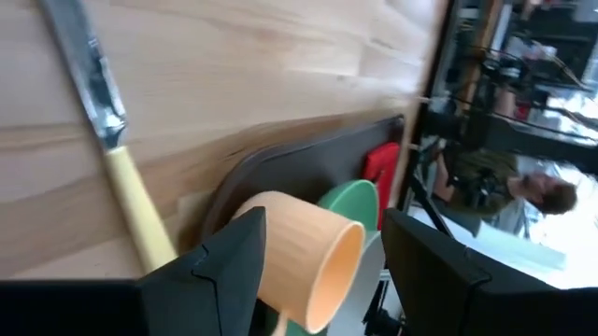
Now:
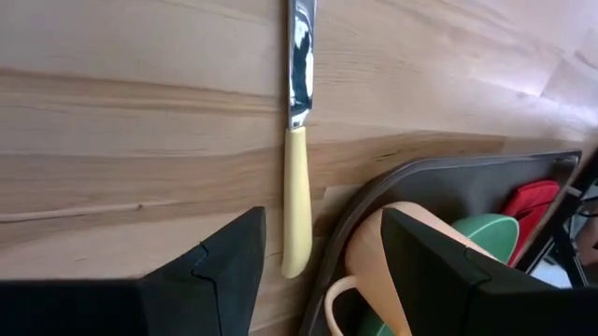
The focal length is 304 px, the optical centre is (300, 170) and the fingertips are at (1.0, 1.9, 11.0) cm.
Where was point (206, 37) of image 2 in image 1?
out of view
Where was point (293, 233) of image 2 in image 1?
[151, 259]
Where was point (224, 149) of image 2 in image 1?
[28, 190]
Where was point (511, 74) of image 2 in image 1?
[325, 61]
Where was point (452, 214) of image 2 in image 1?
[317, 191]
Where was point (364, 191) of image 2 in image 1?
[217, 193]
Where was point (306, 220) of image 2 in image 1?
[161, 241]
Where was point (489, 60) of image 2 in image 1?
[301, 52]
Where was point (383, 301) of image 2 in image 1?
[269, 292]
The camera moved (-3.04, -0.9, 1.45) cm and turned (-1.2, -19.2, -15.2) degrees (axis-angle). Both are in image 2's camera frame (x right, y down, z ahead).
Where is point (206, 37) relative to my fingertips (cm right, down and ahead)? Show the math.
In image 1: out of view, so can't triangulate
Estimated depth ≈ 12.0 cm
Right of the camera = (x − centre x) × depth / focal length = (206 − 300) × 12.0 / 304 = -3.7 cm
Down from the camera = (y − centre y) × depth / focal length = (37 − 170) × 12.0 / 304 = -5.2 cm
Offset = (right, down, depth) − fingertips = (-3.7, -5.2, 12.0) − (1.0, 1.9, 11.0) = (-4.7, -7.1, 1.0) cm
Between the fingers? no
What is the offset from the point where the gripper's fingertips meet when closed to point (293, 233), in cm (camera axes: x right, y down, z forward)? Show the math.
In image 1: (151, 259)
Lens distortion: small
With the camera's turn undone = (151, 259) rotated by (1.2, 19.2, 15.2) degrees = (248, 218)
Disparity in x = 248 − 293 = -45 px
Pixels from centre = 248 − 300 = -52 px
Depth = (focal length × move right − pixels from centre × move ahead) / disparity = (304 × (-3.04) − (-52) × 1.45) / (-45) = (-924.16 − (-75.4)) / (-45) = -848.76 / (-45) = 18.9 cm
Right of the camera = (x − centre x) × depth / focal length = (293 − 300) × 18.9 / 304 = -0.4 cm
Down from the camera = (y − centre y) × depth / focal length = (233 − 170) × 18.9 / 304 = 3.9 cm
Offset = (right, down, depth) − fingertips = (-0.4, 3.9, 18.9) − (1.0, 1.9, 11.0) = (-1.4, 2.0, 7.9) cm
Between the fingers? no
